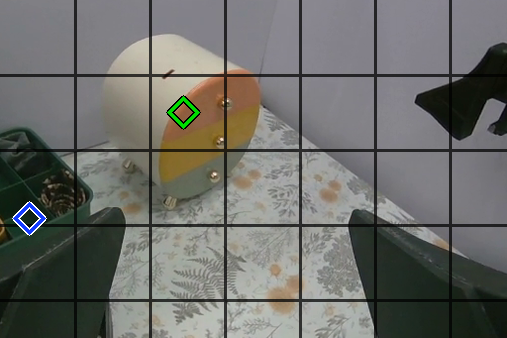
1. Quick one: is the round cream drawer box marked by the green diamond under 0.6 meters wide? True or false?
True
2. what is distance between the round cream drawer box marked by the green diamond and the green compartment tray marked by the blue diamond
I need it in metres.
0.31
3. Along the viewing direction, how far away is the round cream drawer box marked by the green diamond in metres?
0.56
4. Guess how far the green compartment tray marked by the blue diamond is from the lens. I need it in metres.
0.63
